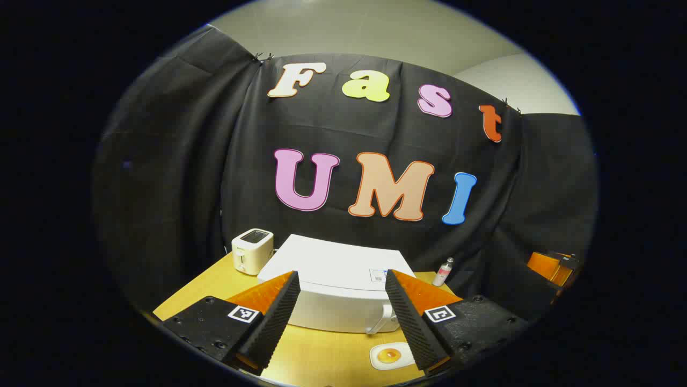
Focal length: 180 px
<question>How far is the microwave near [336, 287] away from pixel [261, 316] in m? Round it. Just the number.</question>
<answer>0.28</answer>
<question>How far is pixel [247, 141] away from pixel [372, 179] in m? Round it. Just the number.</question>
<answer>0.62</answer>
<question>How far is pixel [338, 324] away from pixel [423, 239] in m? Round it. Just the number.</question>
<answer>0.56</answer>
<question>How far is pixel [425, 101] away from pixel [219, 240] in m? Round it. Just the number.</question>
<answer>1.34</answer>
<question>How much distance separates the camera from the microwave near [336, 287] in m? Round it. Just the number.</question>
<answer>0.30</answer>
<question>How far does pixel [372, 179] lie from the point of view of this shot in m? Round it. Just the number.</question>
<answer>0.68</answer>
